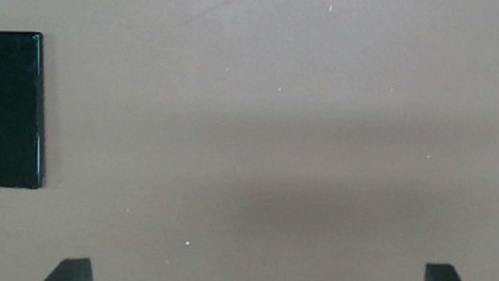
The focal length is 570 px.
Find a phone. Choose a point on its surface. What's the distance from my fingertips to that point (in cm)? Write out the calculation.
Where the fingertips would meet: pixel (264, 275), depth ~ 16.4 cm
Phone: pixel (5, 60), depth ~ 55.0 cm
Forward = object depth - fingertip depth = 55.0 - 16.4 = 38.6 cm
Right of the fingertips ~ -28.1 cm
Down from the fingertips ~ -7.0 cm
Distance = sqrt(forward**2 + right**2 + down**2) = sqrt(38.6**2 + (-28.1)**2 + (-7.0)**2) = 48.3 cm
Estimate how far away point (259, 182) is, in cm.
56.5
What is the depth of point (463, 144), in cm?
56.0
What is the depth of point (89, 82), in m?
0.558
